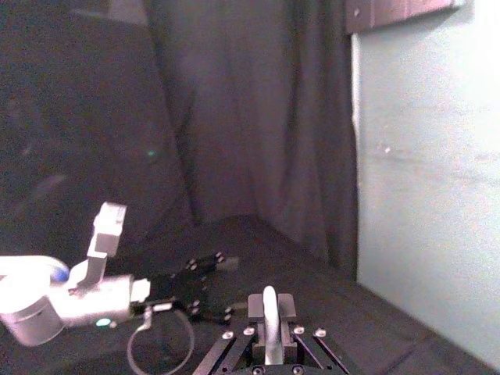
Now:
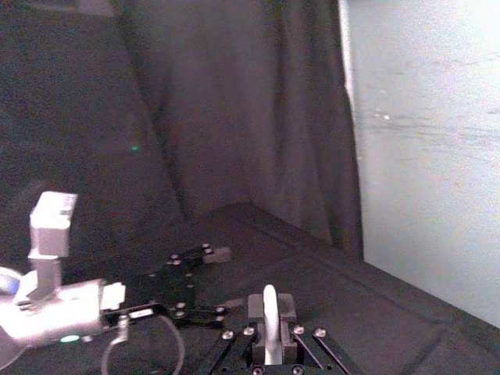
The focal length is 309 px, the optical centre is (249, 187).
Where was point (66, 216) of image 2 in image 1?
[120, 225]
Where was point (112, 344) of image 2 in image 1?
[137, 330]
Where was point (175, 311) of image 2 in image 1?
[192, 308]
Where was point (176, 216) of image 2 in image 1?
[186, 222]
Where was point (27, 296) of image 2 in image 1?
[77, 284]
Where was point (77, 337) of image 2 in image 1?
[109, 322]
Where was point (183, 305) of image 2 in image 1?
[198, 303]
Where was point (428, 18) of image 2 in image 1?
[430, 68]
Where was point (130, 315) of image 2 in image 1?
[154, 308]
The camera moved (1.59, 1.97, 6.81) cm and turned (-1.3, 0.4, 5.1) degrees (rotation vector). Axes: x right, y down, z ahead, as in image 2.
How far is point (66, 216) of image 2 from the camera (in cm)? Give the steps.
Match in image 1: (120, 225)
Lens distortion: small
Corrected for the turn = (120, 225) rotated by (1.3, -0.4, -5.1) degrees = (121, 229)
Shift in x = 121 - 66 = 55 px
Pixels from centre = 121 - 249 = -128 px
Depth = (focal length * move right - pixels from centre * move ahead) / shift = (309 * 1.59 - (-128) * 6.81) / 55 = (491.31 - (-871.68)) / 55 = 1362.99 / 55 = 24.8 cm
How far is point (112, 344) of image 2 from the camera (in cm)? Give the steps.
Match in image 1: (137, 330)
Lens distortion: small
Corrected for the turn = (137, 330) rotated by (1.3, -0.4, -5.1) degrees = (149, 331)
Shift in x = 149 - 112 = 37 px
Pixels from centre = 149 - 249 = -100 px
Depth = (focal length * move right - pixels from centre * move ahead) / shift = (309 * 1.59 - (-100) * 6.81) / 37 = (491.31 - (-681)) / 37 = 1172.31 / 37 = 31.7 cm
